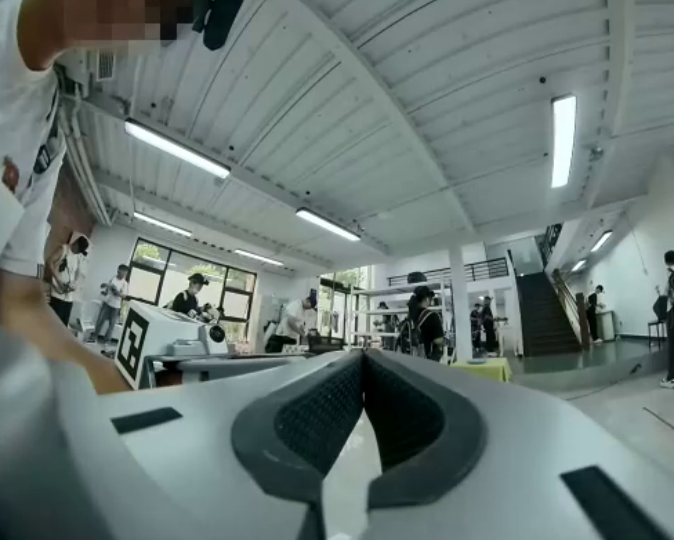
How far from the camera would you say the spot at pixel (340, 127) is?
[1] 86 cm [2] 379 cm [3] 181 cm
3
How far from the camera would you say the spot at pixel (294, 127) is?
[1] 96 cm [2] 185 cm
2
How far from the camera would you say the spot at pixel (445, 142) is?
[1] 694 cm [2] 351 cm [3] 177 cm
3
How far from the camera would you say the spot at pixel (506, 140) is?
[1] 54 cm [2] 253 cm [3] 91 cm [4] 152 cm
4
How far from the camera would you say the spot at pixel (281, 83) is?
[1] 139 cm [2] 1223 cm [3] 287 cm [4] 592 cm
1
